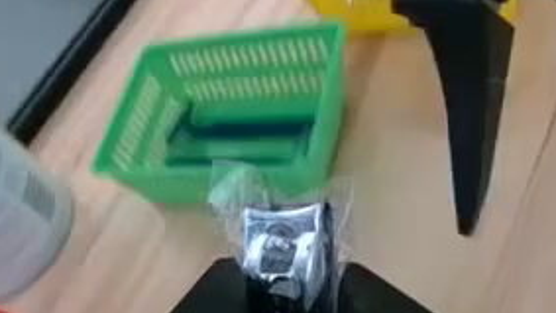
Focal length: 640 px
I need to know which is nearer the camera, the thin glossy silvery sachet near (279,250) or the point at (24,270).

the thin glossy silvery sachet near (279,250)

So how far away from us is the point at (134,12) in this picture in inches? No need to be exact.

23 inches

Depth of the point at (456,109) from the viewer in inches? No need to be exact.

8 inches

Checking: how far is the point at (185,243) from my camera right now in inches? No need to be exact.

16 inches

